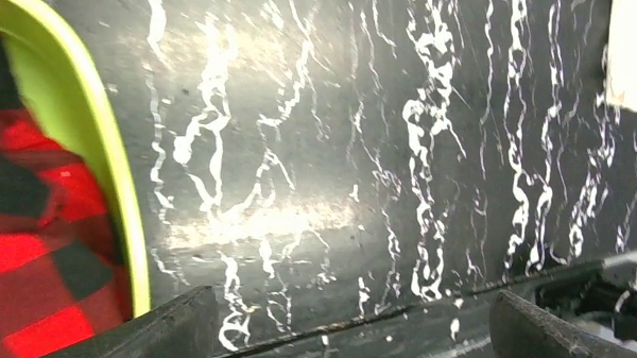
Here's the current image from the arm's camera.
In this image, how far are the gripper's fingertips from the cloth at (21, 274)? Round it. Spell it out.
twenty centimetres
